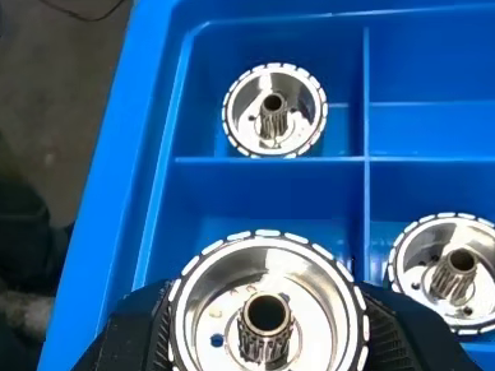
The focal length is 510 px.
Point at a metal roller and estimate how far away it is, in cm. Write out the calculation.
Location: (267, 330)
Opposite edges: (171, 330), (368, 330)
Span in the image = 368 - 171 = 197 px
Actual span ≈ 3.4 cm
Depth = focal length * actual span / span in the image = 510 * 3.4 / 197 = 8.8 cm
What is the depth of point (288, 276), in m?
0.10
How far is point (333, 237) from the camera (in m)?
0.16
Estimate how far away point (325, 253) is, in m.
0.09
